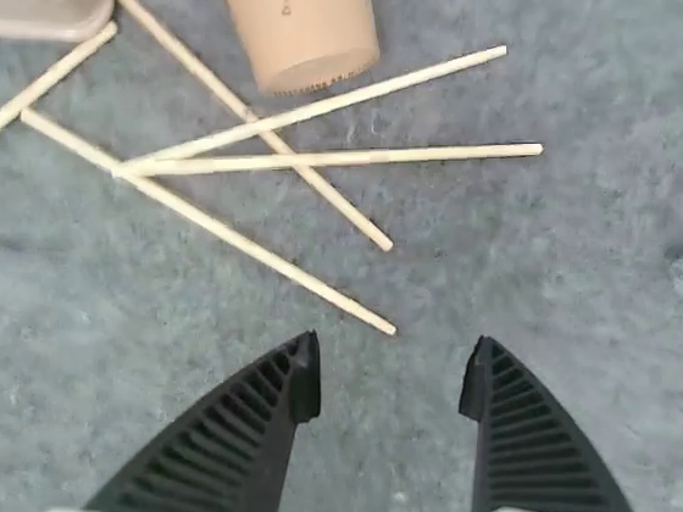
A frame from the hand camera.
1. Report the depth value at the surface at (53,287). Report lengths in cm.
24.8 centimetres
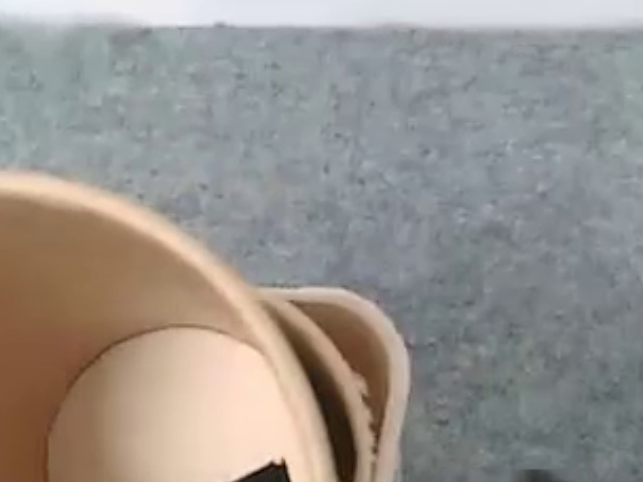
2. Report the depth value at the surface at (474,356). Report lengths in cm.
33.1 centimetres
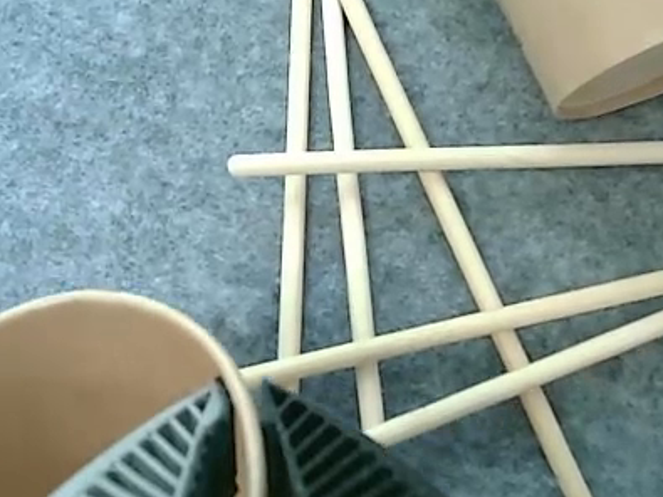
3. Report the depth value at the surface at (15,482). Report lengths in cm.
14.1 centimetres
